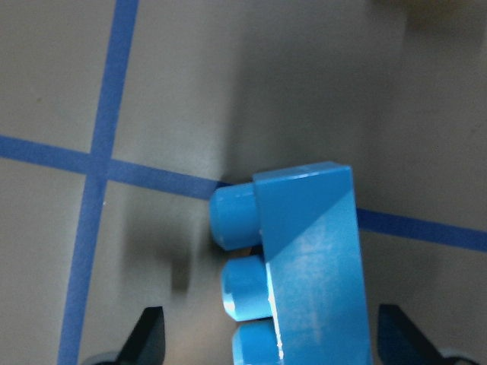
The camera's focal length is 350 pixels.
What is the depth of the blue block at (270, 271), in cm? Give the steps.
Actual size ≈ 5.6 cm
Edges: (222, 277), (361, 262)
Size in the image = √((361 − 222)² + (277 − 262)²) = 140 px
Distance = focal length × actual size / size in the image = 350 × 5.6 / 140 = 14.0 cm
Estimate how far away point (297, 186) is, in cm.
13.1
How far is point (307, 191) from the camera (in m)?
0.131
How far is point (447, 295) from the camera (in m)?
0.177
